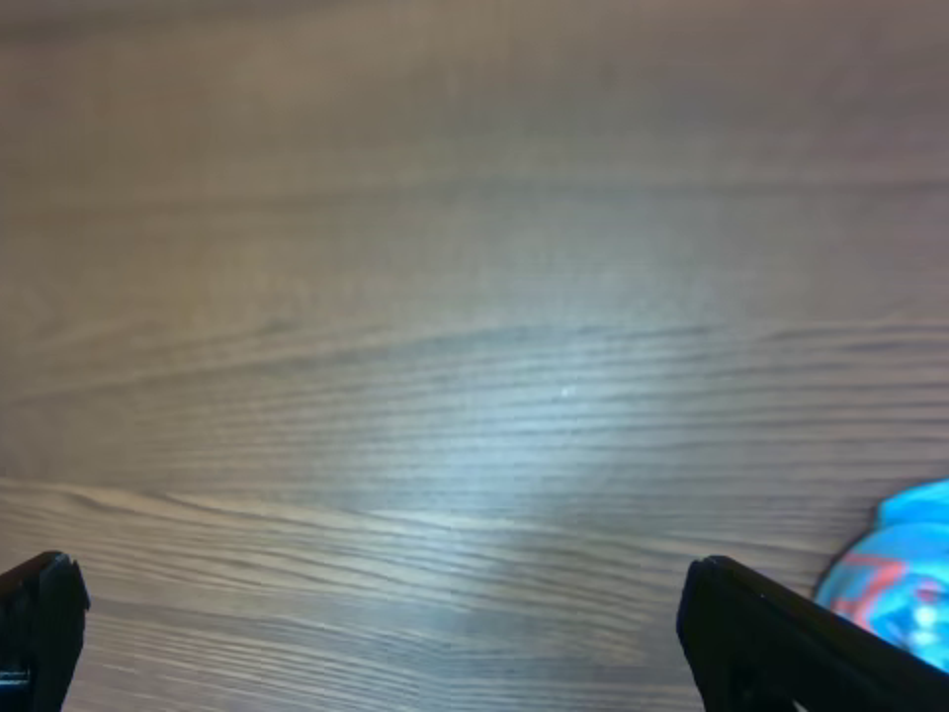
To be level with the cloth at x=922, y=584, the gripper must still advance 14.9 cm.
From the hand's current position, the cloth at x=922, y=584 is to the right.
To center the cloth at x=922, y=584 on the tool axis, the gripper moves 24.5 cm right and 14.4 cm down.
